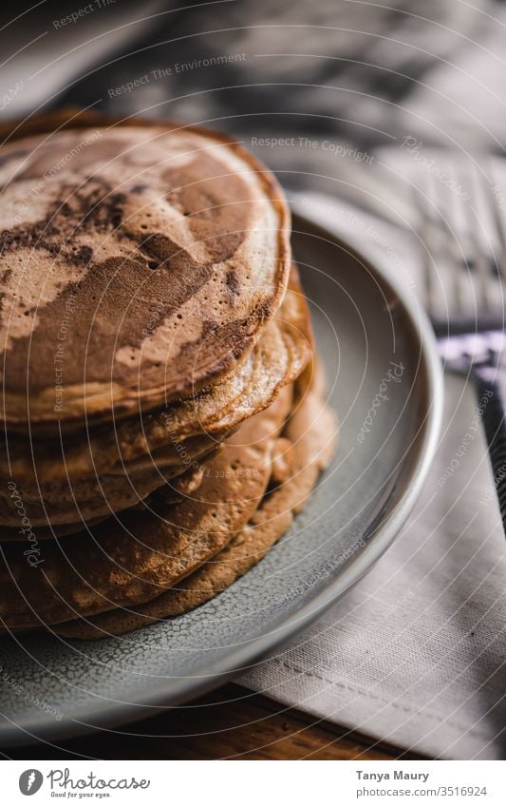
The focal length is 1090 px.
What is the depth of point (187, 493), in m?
0.27
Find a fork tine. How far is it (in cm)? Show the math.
Position in the image: (429, 246)
Edges: (427, 176), (435, 318)
Span in the image = sqrt((435 - 427)**2 + (318 - 176)**2) = 142 px
Physical span ~ 5.0 cm
Depth = focal length * physical span / span in the image = 1090 * 5.0 / 142 = 38.4 cm
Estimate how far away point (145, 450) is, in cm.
25.1
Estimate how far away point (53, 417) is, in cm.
24.6
